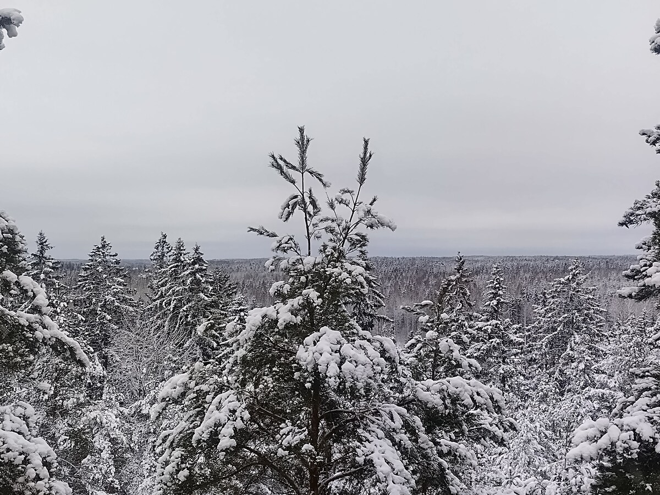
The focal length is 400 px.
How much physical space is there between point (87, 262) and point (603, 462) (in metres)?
27.5

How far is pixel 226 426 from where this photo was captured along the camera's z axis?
17.9ft

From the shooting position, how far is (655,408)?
5.53 metres

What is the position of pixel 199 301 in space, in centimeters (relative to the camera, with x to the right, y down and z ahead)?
(-666, 273, 2044)

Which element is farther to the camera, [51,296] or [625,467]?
[51,296]

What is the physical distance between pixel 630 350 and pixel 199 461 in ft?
65.4

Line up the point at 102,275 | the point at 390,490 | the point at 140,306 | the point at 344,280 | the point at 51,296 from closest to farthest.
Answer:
1. the point at 390,490
2. the point at 344,280
3. the point at 51,296
4. the point at 102,275
5. the point at 140,306

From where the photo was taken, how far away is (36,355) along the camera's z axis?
5.45 meters

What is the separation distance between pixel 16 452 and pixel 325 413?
394 cm

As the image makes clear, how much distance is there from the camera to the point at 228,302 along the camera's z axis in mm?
21875

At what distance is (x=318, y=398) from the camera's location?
643cm

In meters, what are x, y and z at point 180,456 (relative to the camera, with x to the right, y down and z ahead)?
(-2.22, 3.11, 5.97)

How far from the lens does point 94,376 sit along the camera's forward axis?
17.6m

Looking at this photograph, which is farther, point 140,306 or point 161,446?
point 140,306

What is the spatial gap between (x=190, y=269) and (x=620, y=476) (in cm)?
1928

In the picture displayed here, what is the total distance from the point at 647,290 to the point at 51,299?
19010 millimetres

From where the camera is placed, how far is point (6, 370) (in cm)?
532

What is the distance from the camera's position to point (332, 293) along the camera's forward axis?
255 inches

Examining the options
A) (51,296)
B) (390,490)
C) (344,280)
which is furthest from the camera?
(51,296)

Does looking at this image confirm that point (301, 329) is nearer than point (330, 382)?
No

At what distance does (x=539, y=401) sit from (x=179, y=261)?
21.8 m

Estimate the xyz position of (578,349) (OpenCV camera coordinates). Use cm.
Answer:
(1394, 572, 2245)

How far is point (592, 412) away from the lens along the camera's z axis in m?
18.0
